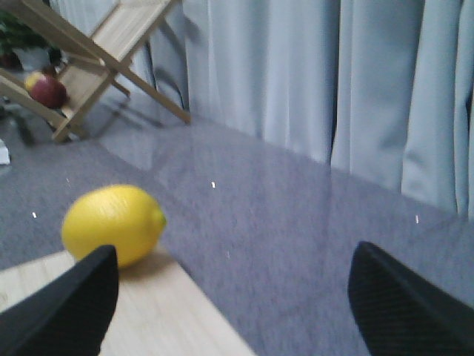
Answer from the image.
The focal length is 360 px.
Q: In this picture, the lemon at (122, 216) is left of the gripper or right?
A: Hmm, left.
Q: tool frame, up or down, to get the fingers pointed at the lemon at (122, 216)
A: Move the gripper down.
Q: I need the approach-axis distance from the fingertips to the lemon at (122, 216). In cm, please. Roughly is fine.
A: That'd be 16cm.
